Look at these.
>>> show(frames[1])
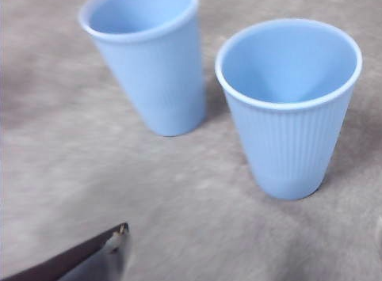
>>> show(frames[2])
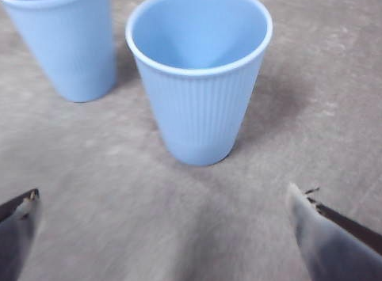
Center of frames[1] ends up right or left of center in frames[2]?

left

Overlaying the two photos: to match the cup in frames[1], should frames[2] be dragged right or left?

right

